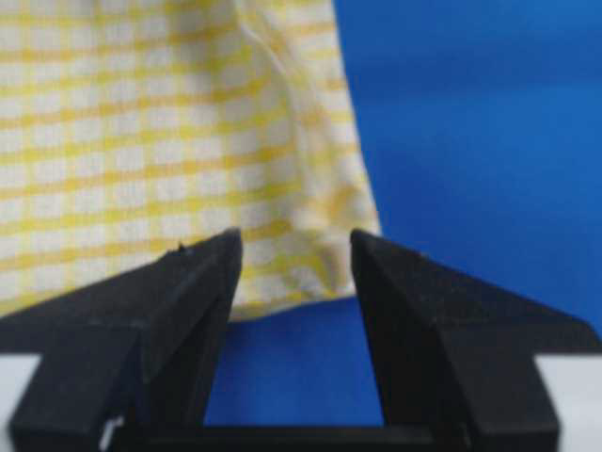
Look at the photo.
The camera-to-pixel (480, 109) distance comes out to 23.6 cm.
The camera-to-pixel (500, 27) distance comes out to 24.6 cm.
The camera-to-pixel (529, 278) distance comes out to 21.8 cm.
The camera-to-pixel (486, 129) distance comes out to 23.4 cm.
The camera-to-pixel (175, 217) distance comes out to 21.0 cm.
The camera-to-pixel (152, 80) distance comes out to 22.8 cm.
